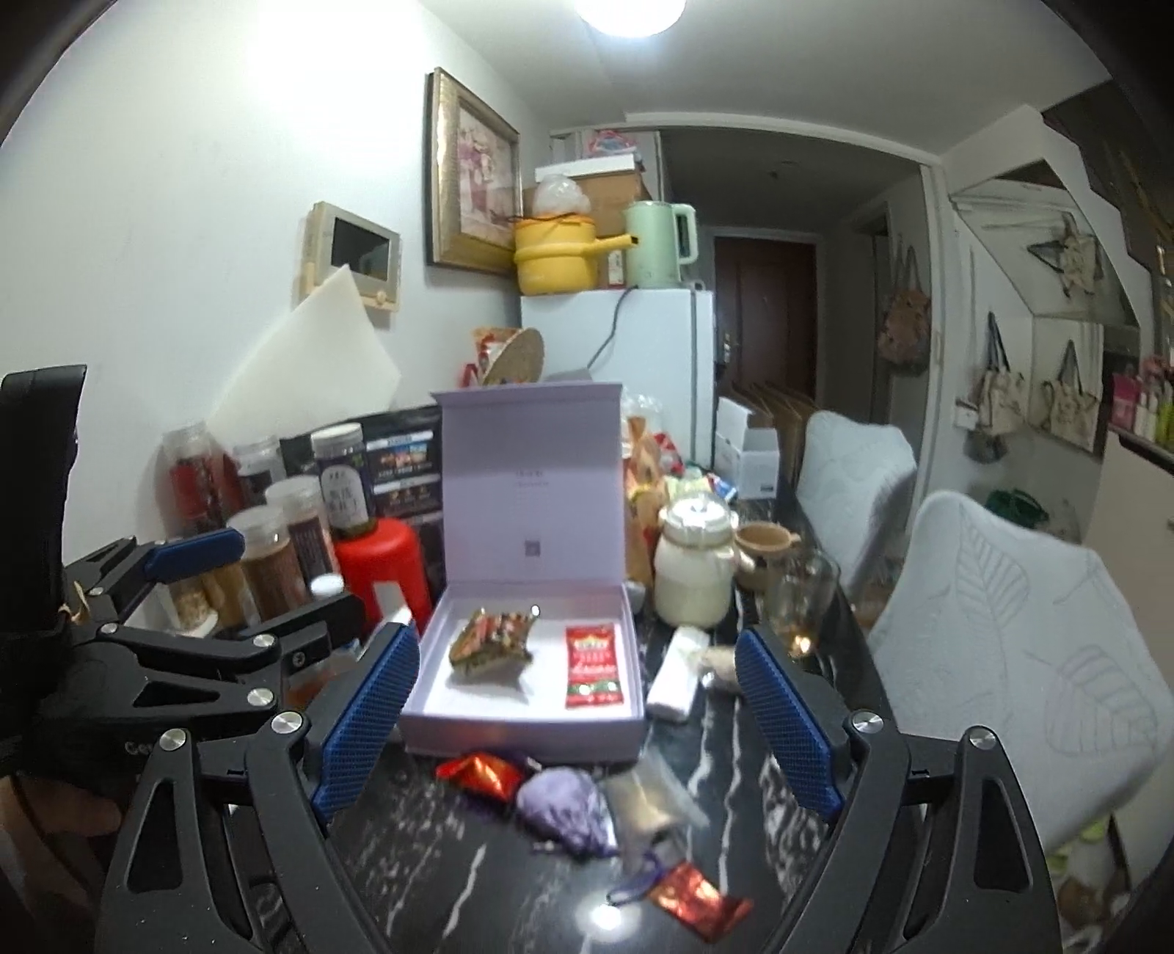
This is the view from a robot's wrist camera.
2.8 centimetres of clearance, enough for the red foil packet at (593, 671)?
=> Nope.
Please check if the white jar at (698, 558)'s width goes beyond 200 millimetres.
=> Nope.
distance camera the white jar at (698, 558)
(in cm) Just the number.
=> 48.7
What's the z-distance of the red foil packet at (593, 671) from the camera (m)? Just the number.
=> 0.460
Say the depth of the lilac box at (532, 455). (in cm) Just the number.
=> 54.4
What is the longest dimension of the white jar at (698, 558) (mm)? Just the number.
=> 155
